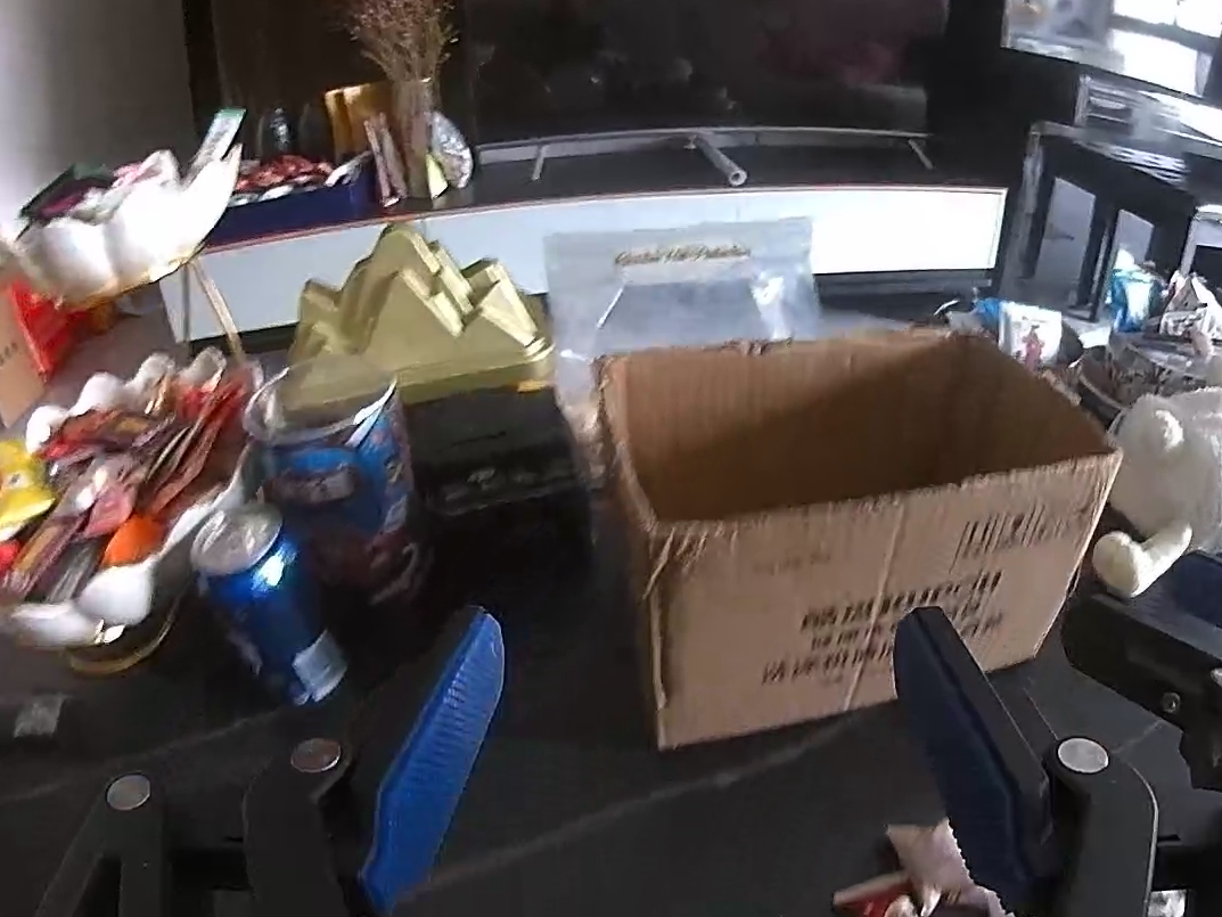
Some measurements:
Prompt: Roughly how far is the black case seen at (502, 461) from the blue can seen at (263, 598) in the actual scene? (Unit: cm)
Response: Roughly 17.2 cm

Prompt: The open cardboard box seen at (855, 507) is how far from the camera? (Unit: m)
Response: Roughly 0.263 m

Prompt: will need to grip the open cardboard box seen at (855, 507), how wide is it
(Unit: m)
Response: Roughly 0.205 m

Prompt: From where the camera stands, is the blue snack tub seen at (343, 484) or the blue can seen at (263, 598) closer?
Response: The blue can

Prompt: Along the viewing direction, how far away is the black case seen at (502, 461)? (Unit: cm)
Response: Roughly 42.1 cm

